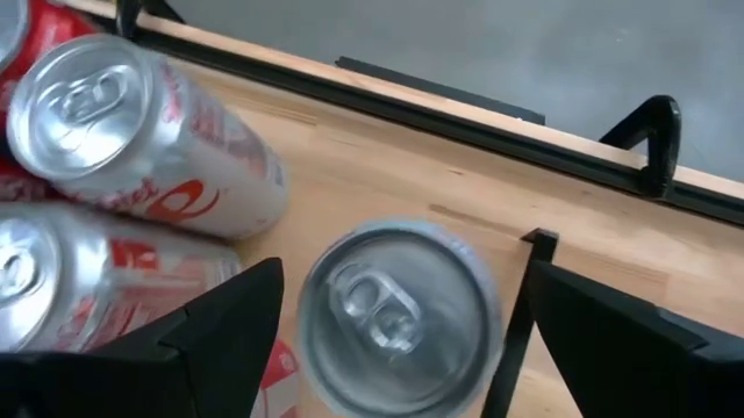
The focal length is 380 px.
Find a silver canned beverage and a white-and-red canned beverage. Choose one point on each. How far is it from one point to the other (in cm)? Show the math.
Silver canned beverage: pixel (122, 132), depth: about 12.6 cm
White-and-red canned beverage: pixel (40, 23), depth: about 14.4 cm
Gap in the image plane: about 6.4 cm
Depth gap = 14.4 - 12.6 = 1.8 cm
Total distance = sqrt(gap in the image plane^2 + depth gap^2) = sqrt(6.4^2 + 1.8^2) = 6.6 cm
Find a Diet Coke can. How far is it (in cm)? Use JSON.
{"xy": [99, 271], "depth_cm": 12.8}
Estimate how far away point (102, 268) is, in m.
0.129
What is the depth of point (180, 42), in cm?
43.9
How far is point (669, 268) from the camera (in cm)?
34.1
